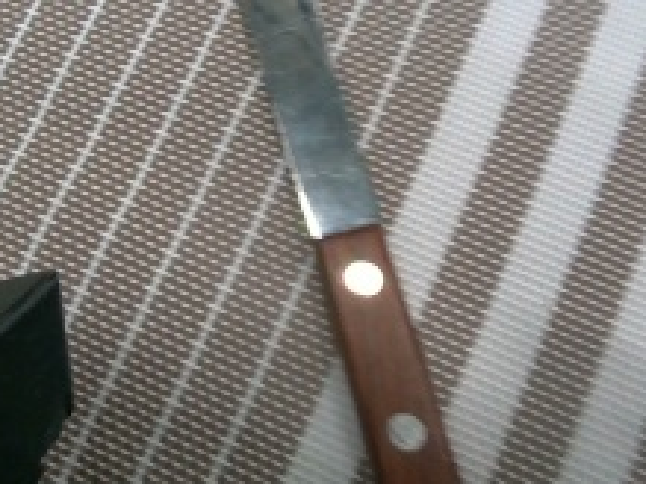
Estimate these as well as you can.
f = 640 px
Work out how far the surface at (476, 154) is from the surface at (284, 479).
Answer:
72 mm
Could you tell me how far apart the knife @ (355, 281) and the surface at (57, 187) really are?
Answer:
63 mm
Depth estimate for the surface at (476, 154), please.
Answer:
128 mm
Give the depth of the knife @ (355, 281) relative to the camera.
Answer:
113 mm
Estimate how far from the lens the surface at (57, 187) is.
Answer:
128 mm
Can you tell how far the surface at (284, 479) is from the camera?
Answer:
115 mm
